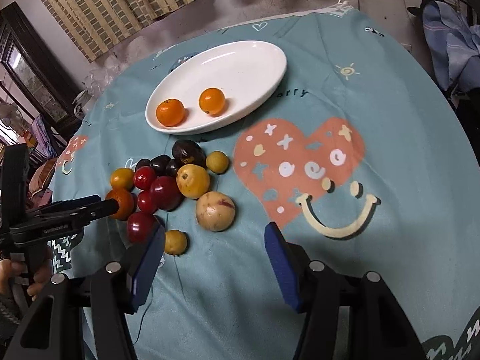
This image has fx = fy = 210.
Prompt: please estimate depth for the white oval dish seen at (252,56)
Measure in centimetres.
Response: 33.3 centimetres

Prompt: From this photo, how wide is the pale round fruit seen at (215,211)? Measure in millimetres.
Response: 39 millimetres

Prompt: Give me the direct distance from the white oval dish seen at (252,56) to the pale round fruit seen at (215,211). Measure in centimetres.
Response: 30.0 centimetres

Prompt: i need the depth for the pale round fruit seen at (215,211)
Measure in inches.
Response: 7.4 inches

